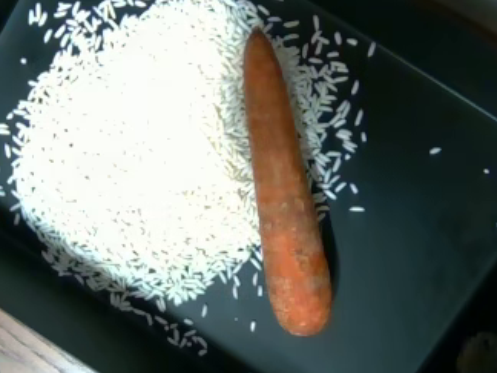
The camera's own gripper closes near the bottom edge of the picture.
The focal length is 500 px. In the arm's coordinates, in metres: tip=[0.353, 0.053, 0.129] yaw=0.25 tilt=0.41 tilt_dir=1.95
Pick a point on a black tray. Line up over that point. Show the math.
Black tray: at (468, 252)
Going straight down, the gripper lands at: (239, 243)
Offset right in the picture ≈ 0.103 m
Offset up in the picture ≈ -0.002 m
Picture right, in the arm's axes = (cos(yaw), sin(yaw)) = (cos(0.25), sin(0.25)) = (0.969, 0.247)
Picture up, in the arm's axes = (-sin(yaw), cos(yaw)) = (-0.247, 0.969)
Move = offset right × picture right + offset up × picture up = 0.103 × (0.969, 0.247) + (-0.002) × (-0.247, 0.969) = (0.100, 0.024) m
Target = tip + move = (0.353, 0.053) + (0.100, 0.024) = (0.453, 0.077) m
Length of the move = √(0.100² + 0.024²) = 0.103 m
Lined up before moving (within 0.02 m)? 0.103 ≥ 0.02, so no
